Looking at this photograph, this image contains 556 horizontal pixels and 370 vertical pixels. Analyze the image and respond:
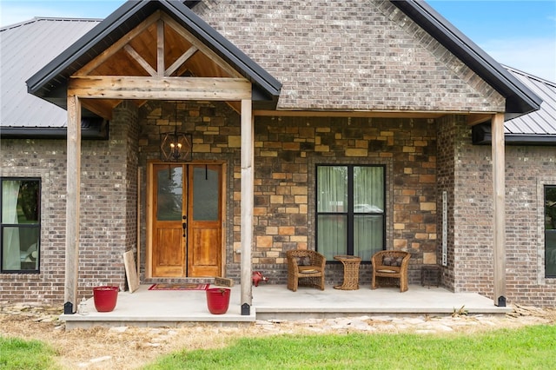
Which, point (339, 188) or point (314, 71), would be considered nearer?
point (314, 71)

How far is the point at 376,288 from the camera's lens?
32.1 feet

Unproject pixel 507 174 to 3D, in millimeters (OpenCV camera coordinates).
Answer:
(4179, -198, 9758)

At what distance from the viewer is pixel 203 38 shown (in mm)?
7215

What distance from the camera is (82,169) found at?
30.4 ft

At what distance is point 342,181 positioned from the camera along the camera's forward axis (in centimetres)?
1045

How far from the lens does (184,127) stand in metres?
10.1

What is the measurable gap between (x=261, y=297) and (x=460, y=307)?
3088mm

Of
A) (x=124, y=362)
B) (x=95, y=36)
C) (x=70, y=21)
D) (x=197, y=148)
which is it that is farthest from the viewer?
(x=70, y=21)

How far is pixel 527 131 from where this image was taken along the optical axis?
31.4 ft

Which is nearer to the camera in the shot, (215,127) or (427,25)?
(427,25)

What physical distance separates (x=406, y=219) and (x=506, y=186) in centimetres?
190

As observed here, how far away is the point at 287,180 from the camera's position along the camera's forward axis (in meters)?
10.2

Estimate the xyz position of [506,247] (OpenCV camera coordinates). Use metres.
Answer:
(4.15, 1.14, 9.72)

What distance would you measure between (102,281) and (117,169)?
6.36ft

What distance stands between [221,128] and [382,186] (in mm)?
3320

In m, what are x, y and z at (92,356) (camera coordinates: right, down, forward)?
(-2.11, 1.95, 6.10)

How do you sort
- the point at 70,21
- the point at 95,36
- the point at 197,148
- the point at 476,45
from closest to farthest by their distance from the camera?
the point at 95,36
the point at 476,45
the point at 197,148
the point at 70,21

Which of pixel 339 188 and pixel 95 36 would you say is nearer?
pixel 95 36

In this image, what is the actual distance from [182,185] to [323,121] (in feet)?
9.80

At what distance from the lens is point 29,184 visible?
945 centimetres

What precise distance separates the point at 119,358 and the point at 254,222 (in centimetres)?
450

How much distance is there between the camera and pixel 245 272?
7516mm
